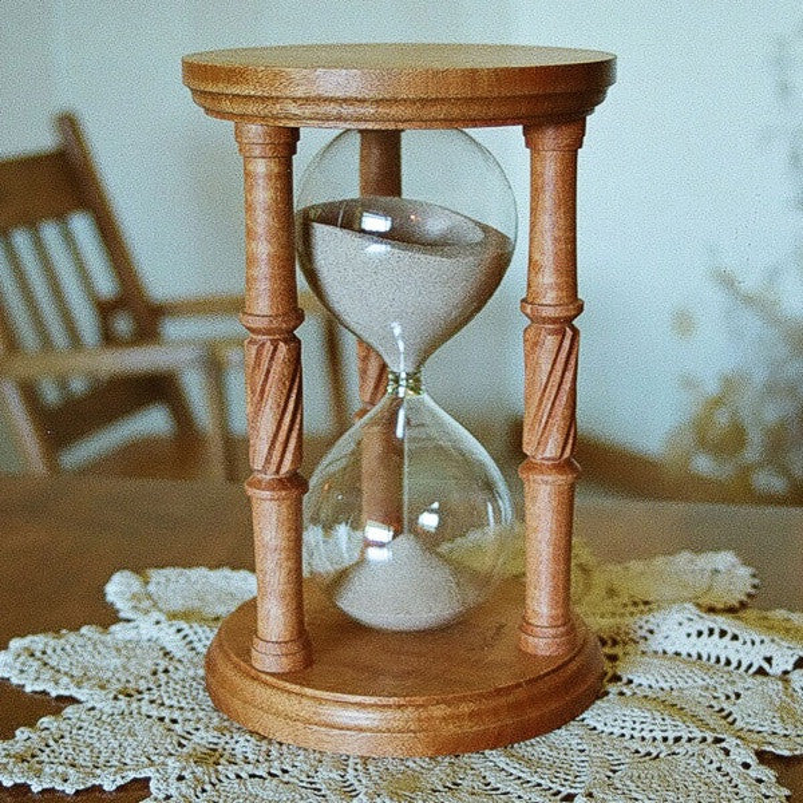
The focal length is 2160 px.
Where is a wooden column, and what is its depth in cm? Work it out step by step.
Location: (275, 396)
Opposite edges: (266, 127), (283, 669)
Apparent size = √((283 - 266)² + (669 - 127)²) = 542 px
Physical size ≈ 20.6 cm
Distance from the camera = focal length × physical size / apparent size = 2160 × 20.6 / 542 = 82.1 cm
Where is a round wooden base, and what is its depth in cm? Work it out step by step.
Location: (404, 681)
Opposite edges: (206, 681), (600, 681)
Apparent size = 600 - 206 = 394 px
Physical size ≈ 15.4 cm
Distance from the camera = focal length × physical size / apparent size = 2160 × 15.4 / 394 = 84.4 cm
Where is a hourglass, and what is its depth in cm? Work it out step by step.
Location: (403, 457)
Opposite edges: (403, 44), (408, 751)
Apparent size = √((408 - 403)² + (751 - 44)²) = 707 px
Physical size ≈ 27.4 cm
Distance from the camera = focal length × physical size / apparent size = 2160 × 27.4 / 707 = 83.7 cm
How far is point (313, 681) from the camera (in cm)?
84.6
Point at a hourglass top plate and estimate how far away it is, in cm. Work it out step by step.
Location: (400, 83)
Opposite edges: (188, 83), (613, 79)
Apparent size = √((613 - 188)² + (83 - 79)²) = 425 px
Physical size ≈ 15.4 cm
Distance from the camera = focal length × physical size / apparent size = 2160 × 15.4 / 425 = 78.3 cm
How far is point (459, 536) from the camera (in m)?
0.881
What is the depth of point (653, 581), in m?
0.998
